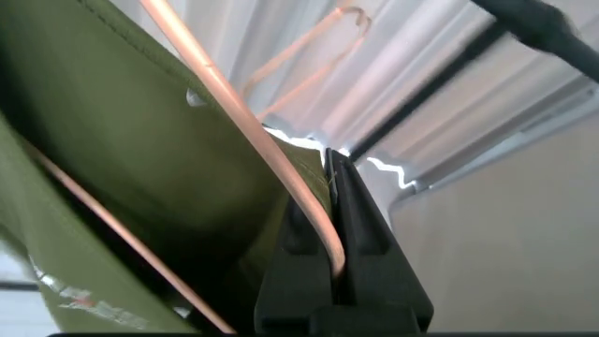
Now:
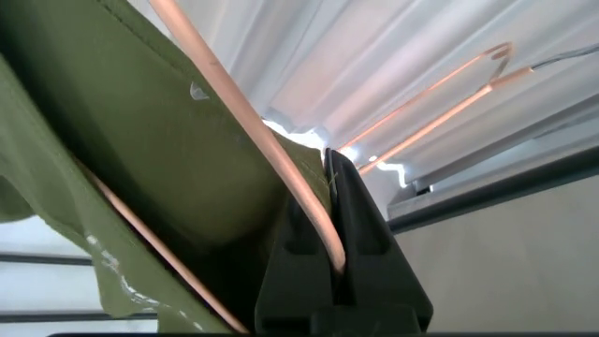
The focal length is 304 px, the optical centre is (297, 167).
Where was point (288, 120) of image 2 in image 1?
[288, 125]
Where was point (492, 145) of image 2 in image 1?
[483, 141]
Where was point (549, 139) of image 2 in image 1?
[534, 129]
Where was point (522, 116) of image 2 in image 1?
[506, 110]
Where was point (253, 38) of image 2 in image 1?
[249, 47]
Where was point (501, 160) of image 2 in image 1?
[491, 154]
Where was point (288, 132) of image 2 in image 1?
[289, 137]
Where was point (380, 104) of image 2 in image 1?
[370, 104]
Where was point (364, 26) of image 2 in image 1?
[345, 31]
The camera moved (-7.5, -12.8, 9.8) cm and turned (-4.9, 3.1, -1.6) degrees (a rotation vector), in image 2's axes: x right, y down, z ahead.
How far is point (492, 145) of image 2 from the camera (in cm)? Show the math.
In image 1: (483, 141)
Lens distortion: small
Corrected for the turn = (483, 141) rotated by (4.9, -3.1, 1.6) degrees = (464, 121)
Disparity in x = 464 − 492 = -28 px
Pixels from centre = 464 − 297 = 167 px
Depth = (focal length × move right − pixels from centre × move ahead) / disparity = (304 × (-7.5) − 167 × 9.8) / (-28) = (-2280 − 1636.6) / (-28) = -3916.6 / (-28) = 139.9 cm
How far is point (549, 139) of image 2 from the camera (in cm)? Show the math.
In image 1: (534, 129)
Lens distortion: too large to triangulate
Depth by eye ≈ 119.5 cm
